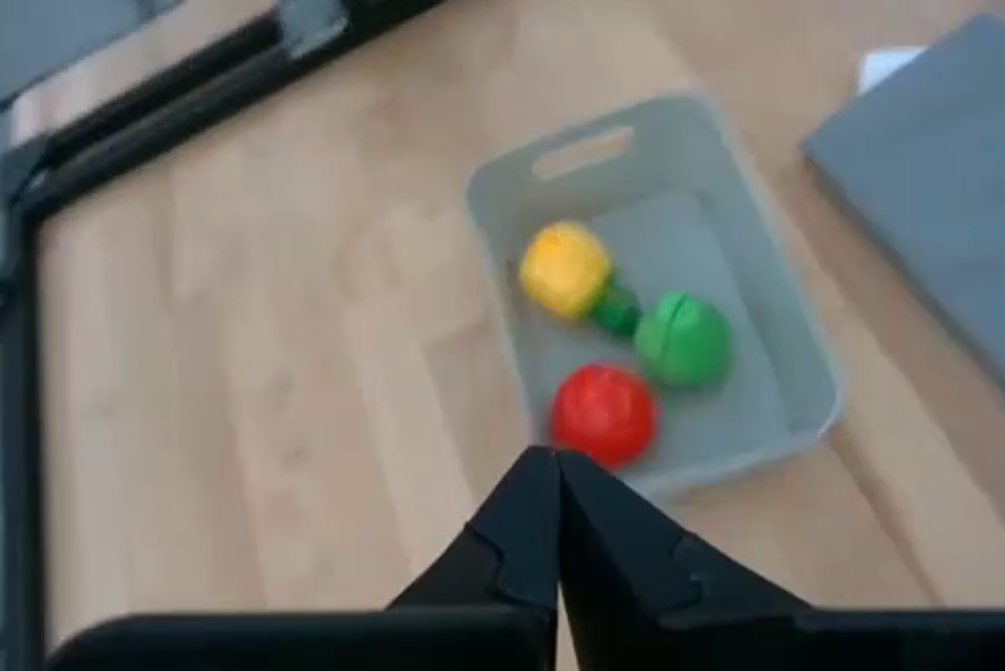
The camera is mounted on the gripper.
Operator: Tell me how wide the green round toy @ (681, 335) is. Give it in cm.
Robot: ~4.6 cm
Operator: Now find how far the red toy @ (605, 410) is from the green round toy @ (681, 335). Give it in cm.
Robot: ~5.2 cm
